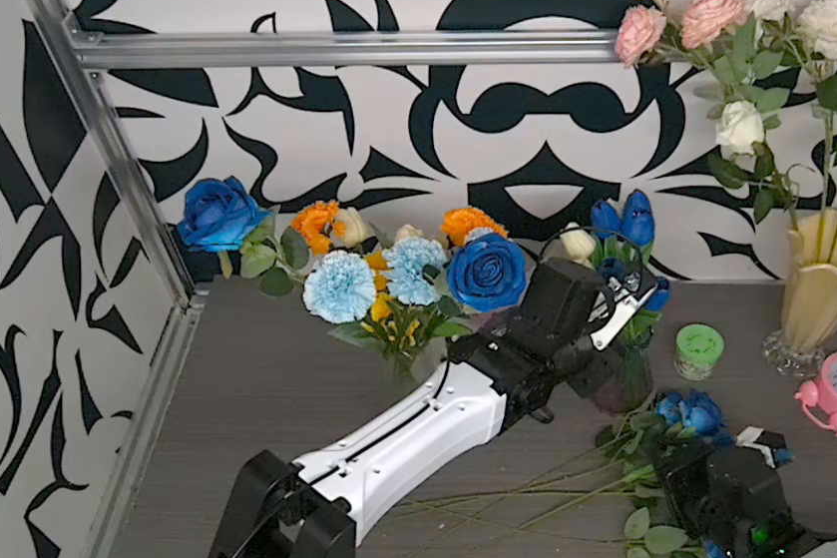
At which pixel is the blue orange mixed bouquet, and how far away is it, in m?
(392, 285), 0.735 m
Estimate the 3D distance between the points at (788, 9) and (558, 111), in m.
0.31
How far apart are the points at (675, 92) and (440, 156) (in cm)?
34.1
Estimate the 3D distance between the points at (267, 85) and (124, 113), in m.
0.20
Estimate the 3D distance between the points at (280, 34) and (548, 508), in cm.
68.6
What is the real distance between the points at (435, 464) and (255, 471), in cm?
13.8
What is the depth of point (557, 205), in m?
1.16
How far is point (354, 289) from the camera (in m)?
0.74
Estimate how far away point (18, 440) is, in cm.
86.8
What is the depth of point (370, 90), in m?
1.01
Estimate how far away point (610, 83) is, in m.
1.02
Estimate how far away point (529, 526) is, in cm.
95.7
